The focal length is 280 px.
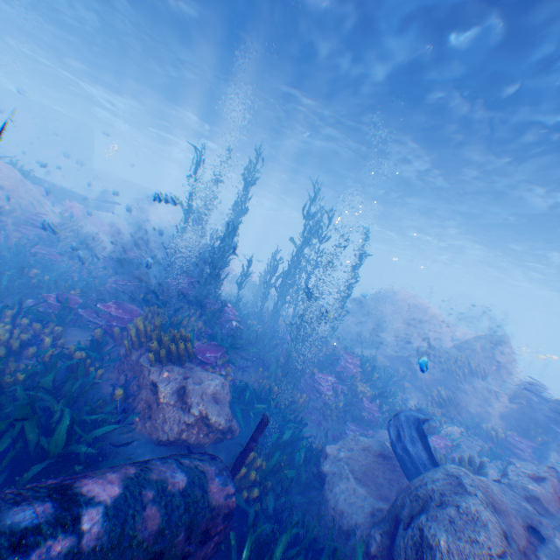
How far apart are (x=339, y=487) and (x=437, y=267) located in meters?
51.5

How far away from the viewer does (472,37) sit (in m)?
8.61

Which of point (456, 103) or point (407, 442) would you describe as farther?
point (456, 103)

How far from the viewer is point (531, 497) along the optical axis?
539 centimetres

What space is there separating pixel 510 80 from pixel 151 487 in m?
14.6

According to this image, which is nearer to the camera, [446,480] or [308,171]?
[446,480]

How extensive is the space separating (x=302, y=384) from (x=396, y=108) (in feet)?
42.9

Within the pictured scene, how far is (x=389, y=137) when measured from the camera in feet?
51.4

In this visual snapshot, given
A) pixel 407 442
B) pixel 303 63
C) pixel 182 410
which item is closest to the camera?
pixel 182 410

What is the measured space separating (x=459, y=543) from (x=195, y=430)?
465 centimetres

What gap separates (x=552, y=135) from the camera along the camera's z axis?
11.1 m

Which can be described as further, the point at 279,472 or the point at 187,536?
the point at 279,472

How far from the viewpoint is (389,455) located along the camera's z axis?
6.98 metres

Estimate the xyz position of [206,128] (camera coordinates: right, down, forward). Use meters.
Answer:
(-6.67, -13.70, 25.27)

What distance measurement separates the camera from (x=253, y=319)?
1501 cm

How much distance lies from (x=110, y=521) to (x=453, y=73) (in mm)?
14632

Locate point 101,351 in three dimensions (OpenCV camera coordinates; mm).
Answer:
(-4690, 1878, 7375)

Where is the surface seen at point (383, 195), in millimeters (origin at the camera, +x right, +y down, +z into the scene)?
(9206, -7497, 24859)

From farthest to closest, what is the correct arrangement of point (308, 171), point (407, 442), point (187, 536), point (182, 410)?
1. point (308, 171)
2. point (407, 442)
3. point (182, 410)
4. point (187, 536)

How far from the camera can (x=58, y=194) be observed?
62.8 feet

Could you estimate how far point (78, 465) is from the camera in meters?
4.00

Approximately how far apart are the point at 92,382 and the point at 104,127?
48022 mm

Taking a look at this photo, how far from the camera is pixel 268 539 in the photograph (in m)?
4.11
